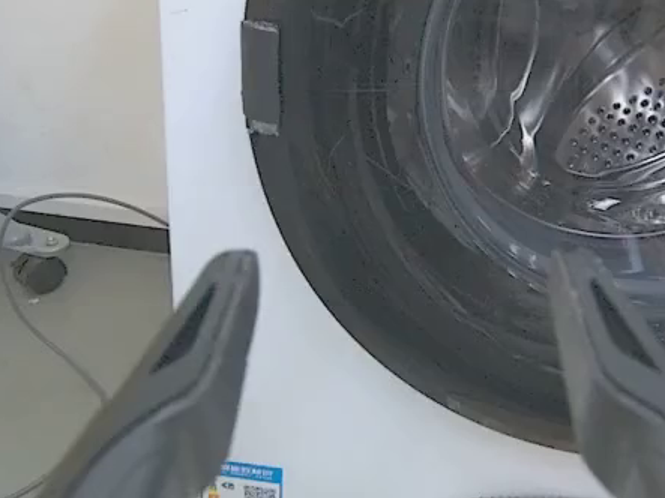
(1) How far is point (29, 359) from where the picture was taken?
(A) 37.6 inches (B) 66.6 inches
Solution: (A)
(2) How far is point (505, 437) from where the picture was taken?
(A) 34.0 inches (B) 13.6 inches (C) 21.5 inches
Solution: (C)
(3) How far is point (473, 392) from where the picture was taken?
(A) 31.3 inches (B) 19.2 inches
Solution: (B)
(4) How far is point (346, 371) from where the picture was taken?
(A) 21.3 inches (B) 38.1 inches (C) 11.9 inches (D) 6.6 inches
Solution: (A)
(5) How far is point (419, 174) from where the picture was taken?
(A) 10.9 inches (B) 18.3 inches
Solution: (B)
(6) How far is point (140, 314) from where the picture was taken?
(A) 78.8 inches (B) 40.6 inches
Solution: (B)
(7) Is the separation between point (69, 80) and the camera under 18 inches?
(A) No (B) Yes
Solution: (A)
